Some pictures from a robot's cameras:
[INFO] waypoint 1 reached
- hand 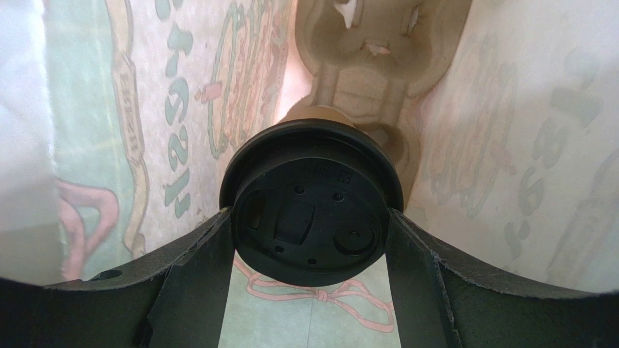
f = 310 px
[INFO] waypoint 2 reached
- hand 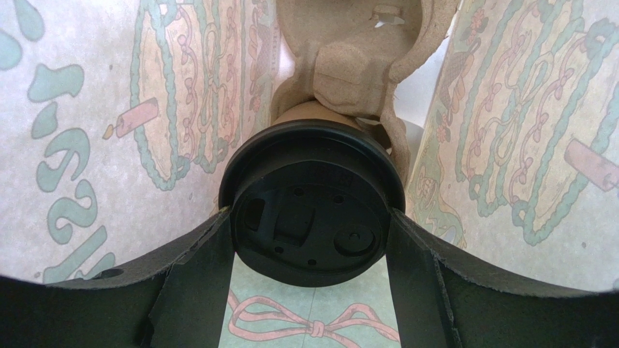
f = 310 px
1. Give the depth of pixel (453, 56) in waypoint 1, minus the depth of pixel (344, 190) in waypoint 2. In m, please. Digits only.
0.077
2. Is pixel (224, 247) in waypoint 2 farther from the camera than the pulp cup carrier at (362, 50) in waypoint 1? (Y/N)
N
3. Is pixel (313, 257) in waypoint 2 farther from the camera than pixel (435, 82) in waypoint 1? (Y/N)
N
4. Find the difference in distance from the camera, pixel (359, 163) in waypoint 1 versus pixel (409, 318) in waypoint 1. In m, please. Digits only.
0.026
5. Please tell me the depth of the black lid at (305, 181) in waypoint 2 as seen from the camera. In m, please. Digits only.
0.127
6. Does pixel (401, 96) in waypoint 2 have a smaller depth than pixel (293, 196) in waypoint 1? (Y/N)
N
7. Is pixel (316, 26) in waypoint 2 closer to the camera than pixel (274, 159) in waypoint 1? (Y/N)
N
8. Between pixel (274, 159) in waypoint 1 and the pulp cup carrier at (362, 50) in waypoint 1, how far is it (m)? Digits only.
0.119
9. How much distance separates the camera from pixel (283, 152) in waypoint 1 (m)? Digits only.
0.130
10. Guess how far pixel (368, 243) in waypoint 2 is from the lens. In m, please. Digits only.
0.143
